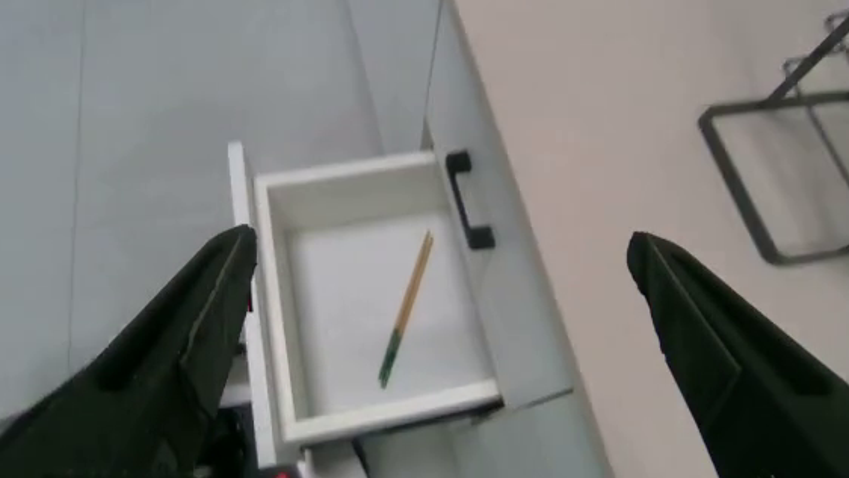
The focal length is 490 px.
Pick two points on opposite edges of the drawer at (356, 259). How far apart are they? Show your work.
Physical span ≈ 33.1 cm
Endpoints: (344, 164), (379, 428)
Span in the image = sqrt((379 - 344)^2 + (428 - 164)^2) = 266 px
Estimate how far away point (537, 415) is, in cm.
37.1
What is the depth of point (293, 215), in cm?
69.4
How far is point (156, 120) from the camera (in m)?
1.248
